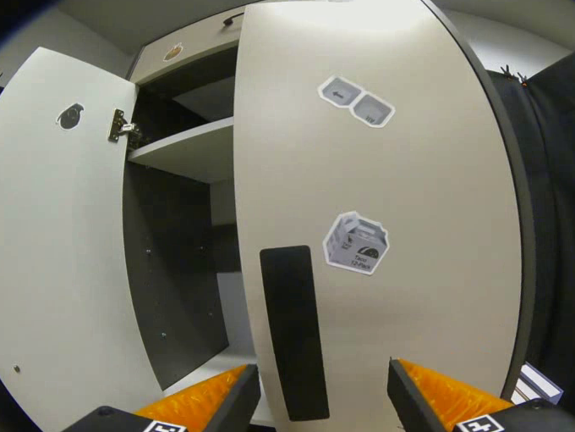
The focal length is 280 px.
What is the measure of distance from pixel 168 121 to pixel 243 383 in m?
0.546

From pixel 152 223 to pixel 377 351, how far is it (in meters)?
0.427

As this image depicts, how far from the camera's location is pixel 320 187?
0.184 metres

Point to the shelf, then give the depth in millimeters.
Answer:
(188, 150), 419 millimeters

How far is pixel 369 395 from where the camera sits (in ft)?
0.533

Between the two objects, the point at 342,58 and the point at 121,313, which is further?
the point at 121,313

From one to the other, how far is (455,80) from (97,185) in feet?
1.489

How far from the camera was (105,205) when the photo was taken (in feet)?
1.107

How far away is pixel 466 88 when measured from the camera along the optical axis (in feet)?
0.593

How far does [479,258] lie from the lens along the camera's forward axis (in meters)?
0.164

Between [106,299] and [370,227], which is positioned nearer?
[370,227]

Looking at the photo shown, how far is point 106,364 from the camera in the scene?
259 mm

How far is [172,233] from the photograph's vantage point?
495mm

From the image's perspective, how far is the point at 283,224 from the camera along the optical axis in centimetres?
18.5

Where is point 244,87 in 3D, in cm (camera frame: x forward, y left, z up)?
(20.6, 3.9, 12.4)

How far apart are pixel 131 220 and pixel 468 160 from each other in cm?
45.3

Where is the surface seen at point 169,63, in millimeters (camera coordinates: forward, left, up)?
(361, 206, 297)

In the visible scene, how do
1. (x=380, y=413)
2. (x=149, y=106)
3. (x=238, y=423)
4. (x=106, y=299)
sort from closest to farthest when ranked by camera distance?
(x=238, y=423) → (x=380, y=413) → (x=106, y=299) → (x=149, y=106)
